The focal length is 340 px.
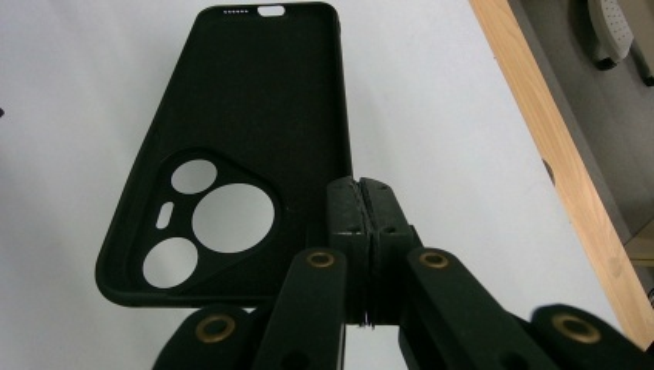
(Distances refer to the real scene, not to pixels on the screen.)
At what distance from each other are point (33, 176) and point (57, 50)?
0.087m

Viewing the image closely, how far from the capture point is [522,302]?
32.8 centimetres

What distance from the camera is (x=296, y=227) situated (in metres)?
0.098

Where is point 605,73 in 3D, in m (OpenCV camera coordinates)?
(1.282, -0.516, 1.522)

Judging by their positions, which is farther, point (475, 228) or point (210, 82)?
point (475, 228)

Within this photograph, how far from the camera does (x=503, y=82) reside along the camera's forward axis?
1.209ft

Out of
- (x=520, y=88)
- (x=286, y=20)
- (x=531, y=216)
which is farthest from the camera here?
(x=520, y=88)

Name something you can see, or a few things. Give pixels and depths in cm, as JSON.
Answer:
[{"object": "case", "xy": [246, 131], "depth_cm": 12.4}]

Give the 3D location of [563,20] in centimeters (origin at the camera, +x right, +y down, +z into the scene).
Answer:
(106.2, -73.7, 148.1)

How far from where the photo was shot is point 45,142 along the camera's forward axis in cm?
21.2

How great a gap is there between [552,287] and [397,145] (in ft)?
0.740

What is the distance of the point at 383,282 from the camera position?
7.7 cm

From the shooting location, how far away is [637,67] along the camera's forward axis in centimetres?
161.8

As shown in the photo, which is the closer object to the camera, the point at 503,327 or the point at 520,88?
the point at 503,327

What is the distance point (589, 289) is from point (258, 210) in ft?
1.214

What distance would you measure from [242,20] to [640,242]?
1.812 metres

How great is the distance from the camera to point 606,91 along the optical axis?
1503 mm

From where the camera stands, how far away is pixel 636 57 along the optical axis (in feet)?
5.338
